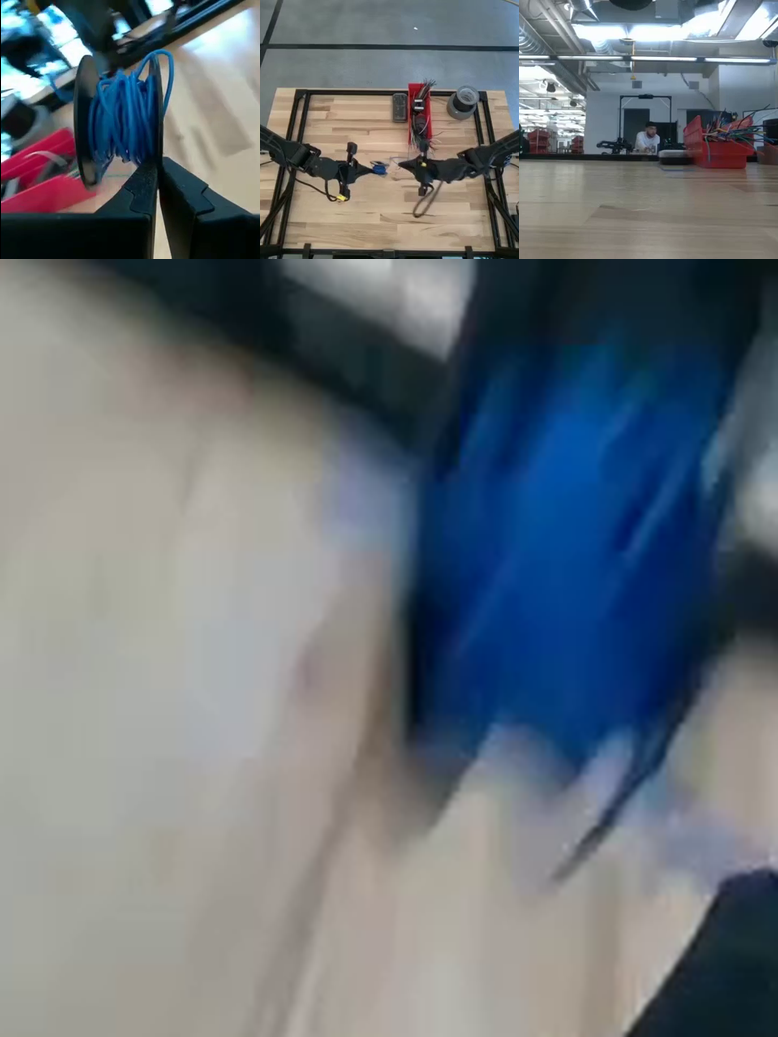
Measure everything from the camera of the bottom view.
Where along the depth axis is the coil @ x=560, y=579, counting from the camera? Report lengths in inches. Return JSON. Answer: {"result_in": 6.6}
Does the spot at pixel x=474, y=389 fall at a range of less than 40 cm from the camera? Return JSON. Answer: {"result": true}
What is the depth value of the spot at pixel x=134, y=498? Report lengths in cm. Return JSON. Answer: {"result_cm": 51.1}
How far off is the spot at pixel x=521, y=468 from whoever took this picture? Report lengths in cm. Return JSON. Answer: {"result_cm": 17.4}
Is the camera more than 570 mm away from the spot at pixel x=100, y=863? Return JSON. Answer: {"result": false}
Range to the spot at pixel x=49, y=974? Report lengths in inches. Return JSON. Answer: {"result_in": 14.9}
